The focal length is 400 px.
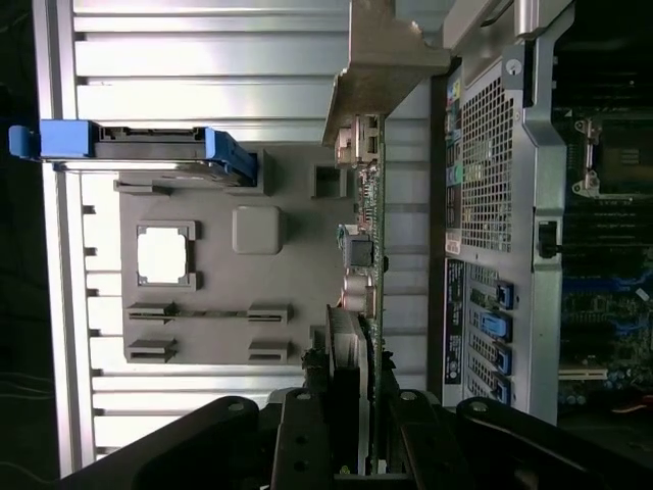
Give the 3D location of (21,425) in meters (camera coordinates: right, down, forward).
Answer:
(-0.995, 0.574, 1.303)

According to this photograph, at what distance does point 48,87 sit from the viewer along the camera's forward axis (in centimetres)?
37.3

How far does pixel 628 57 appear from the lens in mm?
351

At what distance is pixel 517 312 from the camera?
0.768 feet

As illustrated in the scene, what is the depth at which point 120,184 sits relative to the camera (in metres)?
0.336

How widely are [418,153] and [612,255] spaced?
0.661ft

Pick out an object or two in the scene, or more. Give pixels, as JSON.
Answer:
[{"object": "gpu", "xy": [362, 306]}]

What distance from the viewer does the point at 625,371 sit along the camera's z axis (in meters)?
0.375

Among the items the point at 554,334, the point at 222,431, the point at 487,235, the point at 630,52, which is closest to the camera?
the point at 222,431

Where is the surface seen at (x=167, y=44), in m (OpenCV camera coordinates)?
(-0.147, -0.191, 0.370)

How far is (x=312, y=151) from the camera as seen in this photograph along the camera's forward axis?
372 millimetres

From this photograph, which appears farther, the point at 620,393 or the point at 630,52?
the point at 620,393

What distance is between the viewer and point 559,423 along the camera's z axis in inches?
14.05

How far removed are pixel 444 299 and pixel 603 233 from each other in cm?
15.7

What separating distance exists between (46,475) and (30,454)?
87 mm

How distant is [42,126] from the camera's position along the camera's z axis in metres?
0.219

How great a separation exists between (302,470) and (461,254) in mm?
280

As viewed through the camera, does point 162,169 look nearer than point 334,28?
Yes
